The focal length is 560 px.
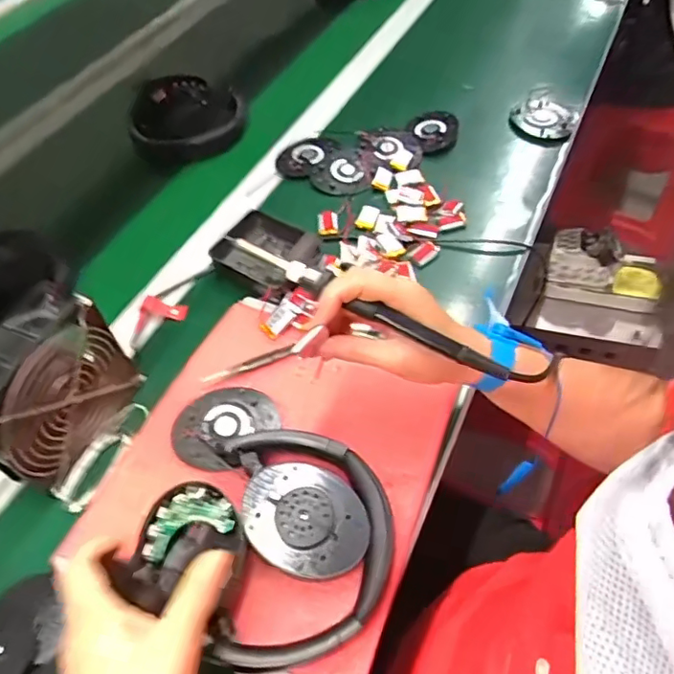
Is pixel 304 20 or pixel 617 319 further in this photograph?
pixel 304 20

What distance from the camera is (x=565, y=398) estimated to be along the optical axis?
1.418 feet

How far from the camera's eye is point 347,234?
23.83 inches

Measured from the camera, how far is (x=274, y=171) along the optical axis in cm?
67.3

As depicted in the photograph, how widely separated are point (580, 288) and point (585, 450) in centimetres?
34.1

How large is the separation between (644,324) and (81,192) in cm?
75.4

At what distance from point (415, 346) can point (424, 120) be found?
456 millimetres

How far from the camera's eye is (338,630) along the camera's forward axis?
13.51 inches

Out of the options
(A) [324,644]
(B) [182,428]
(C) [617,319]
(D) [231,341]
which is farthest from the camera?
(C) [617,319]

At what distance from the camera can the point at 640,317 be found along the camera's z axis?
710mm

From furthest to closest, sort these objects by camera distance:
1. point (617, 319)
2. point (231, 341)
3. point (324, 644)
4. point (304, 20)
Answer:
point (304, 20)
point (617, 319)
point (231, 341)
point (324, 644)

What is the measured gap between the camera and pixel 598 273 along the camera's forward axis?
70.8 cm

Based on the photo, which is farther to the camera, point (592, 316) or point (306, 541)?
point (592, 316)

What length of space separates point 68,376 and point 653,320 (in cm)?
66.5

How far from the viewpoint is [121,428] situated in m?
0.464

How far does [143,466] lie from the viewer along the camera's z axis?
0.439m

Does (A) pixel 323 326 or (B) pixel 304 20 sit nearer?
(A) pixel 323 326

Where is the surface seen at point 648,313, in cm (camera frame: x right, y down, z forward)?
(39.8, -3.0, 71.4)

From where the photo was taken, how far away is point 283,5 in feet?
3.666

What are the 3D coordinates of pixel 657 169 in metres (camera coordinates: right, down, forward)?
(1.004, -0.524, 1.753)

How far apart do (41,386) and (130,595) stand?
0.160 meters

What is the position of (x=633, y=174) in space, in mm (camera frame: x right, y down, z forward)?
(946, -518, 1785)

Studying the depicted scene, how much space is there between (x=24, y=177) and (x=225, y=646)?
65.4 centimetres
